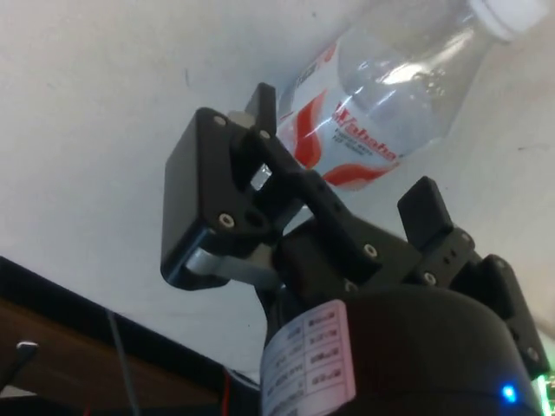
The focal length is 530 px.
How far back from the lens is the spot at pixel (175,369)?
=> 98.1 cm.
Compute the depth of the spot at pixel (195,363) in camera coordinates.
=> 103.4 cm.
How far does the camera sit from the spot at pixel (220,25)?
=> 26.7 cm.
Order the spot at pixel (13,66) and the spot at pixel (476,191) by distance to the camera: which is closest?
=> The spot at pixel (13,66).
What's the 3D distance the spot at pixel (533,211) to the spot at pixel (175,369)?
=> 75.9 cm.
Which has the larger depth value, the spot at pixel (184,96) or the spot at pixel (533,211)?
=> The spot at pixel (533,211).
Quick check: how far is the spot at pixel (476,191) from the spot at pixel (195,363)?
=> 79.0 cm.
